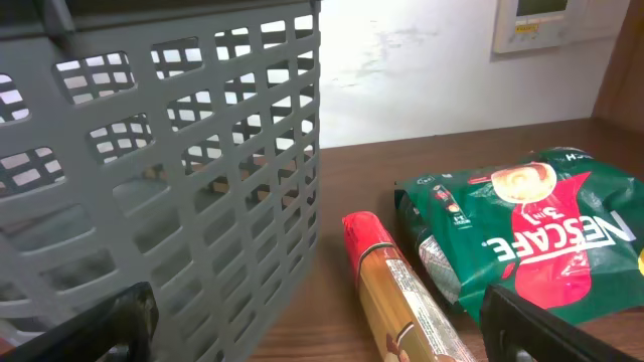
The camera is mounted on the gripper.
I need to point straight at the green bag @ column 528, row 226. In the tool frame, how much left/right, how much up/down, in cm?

17.9 to the right / 8.1 down

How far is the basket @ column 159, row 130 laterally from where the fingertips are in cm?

6.5 to the left

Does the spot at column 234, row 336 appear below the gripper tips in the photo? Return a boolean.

true

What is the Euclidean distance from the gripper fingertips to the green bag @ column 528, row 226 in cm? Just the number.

25.8

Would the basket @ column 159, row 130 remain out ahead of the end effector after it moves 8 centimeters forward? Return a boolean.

false

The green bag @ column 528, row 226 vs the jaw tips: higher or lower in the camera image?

higher

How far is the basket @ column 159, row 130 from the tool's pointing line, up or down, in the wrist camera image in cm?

3.5 up

